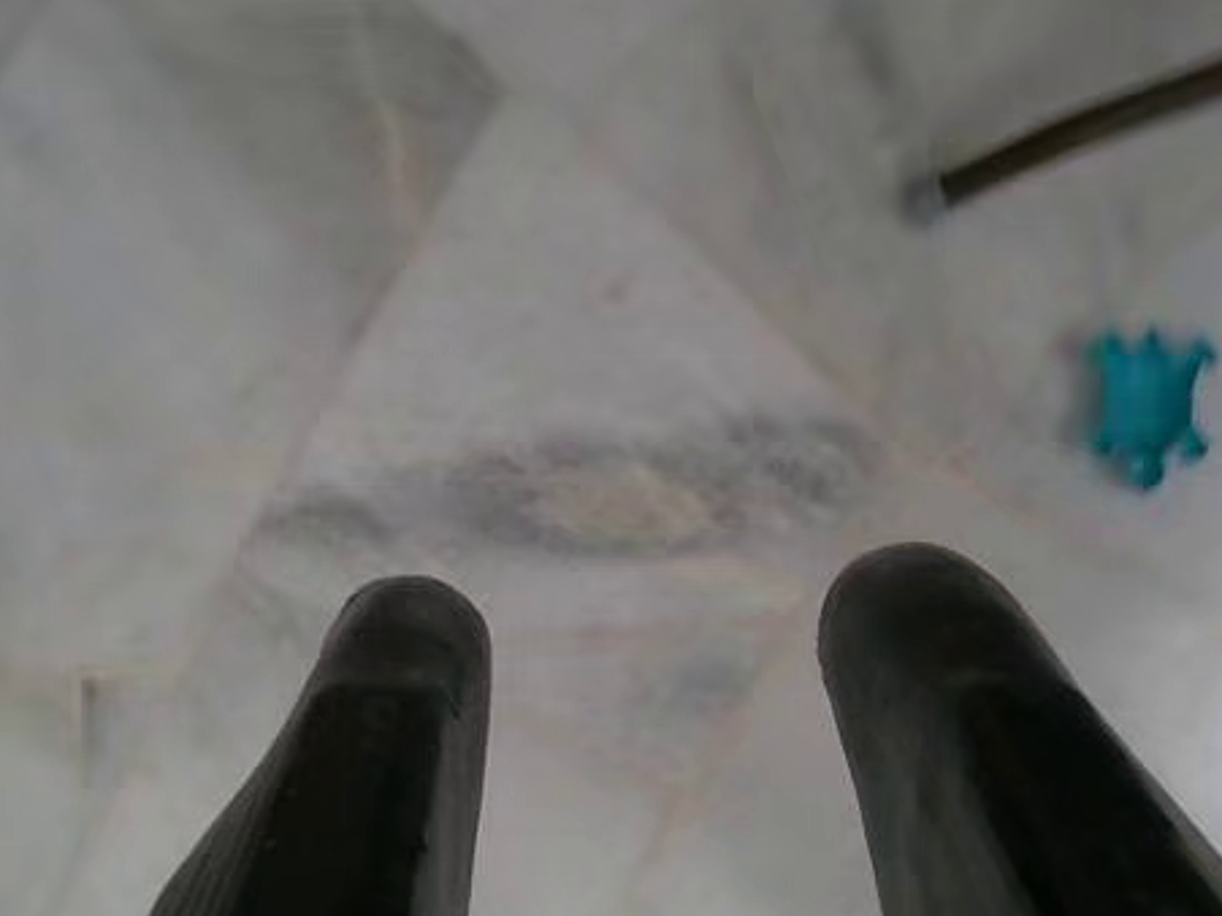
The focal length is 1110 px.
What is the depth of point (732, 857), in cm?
63.1
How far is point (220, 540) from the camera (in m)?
0.69
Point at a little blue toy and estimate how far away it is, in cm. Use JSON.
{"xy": [1155, 369], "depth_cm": 61.6}
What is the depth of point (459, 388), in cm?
67.6
